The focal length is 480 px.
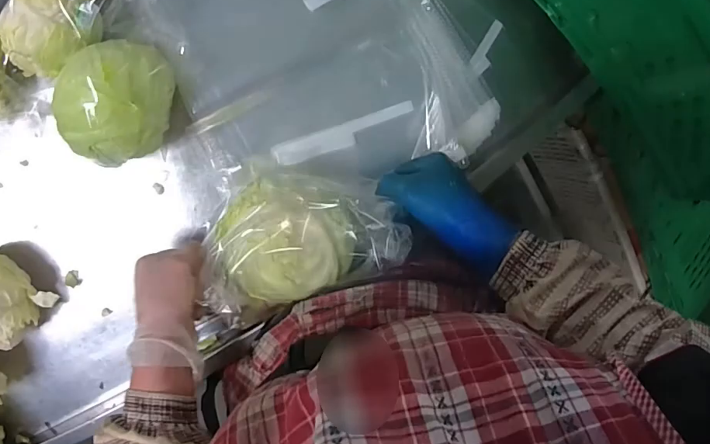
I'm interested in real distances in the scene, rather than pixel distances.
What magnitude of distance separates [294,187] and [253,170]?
3.47 inches

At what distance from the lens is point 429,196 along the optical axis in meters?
0.412

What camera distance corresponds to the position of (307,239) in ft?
1.280

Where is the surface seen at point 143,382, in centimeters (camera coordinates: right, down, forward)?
(-16.8, 14.0, 35.4)

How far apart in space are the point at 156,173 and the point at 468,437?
15.56 inches

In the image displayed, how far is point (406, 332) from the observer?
0.931ft

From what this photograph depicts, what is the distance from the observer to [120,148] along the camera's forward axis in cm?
37.1

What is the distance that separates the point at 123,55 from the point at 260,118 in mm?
161

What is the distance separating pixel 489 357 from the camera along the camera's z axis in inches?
9.66

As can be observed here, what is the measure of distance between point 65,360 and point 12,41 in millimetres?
378

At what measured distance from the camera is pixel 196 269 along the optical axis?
0.412m

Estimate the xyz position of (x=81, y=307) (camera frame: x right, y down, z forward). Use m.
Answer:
(-0.311, 0.113, 0.486)

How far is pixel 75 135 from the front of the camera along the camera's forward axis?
35.7cm

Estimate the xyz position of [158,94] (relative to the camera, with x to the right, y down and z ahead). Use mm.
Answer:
(-176, -111, 390)

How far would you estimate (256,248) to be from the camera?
1.269 feet

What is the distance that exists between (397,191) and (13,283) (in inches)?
15.78

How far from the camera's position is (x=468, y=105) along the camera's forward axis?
51.6cm
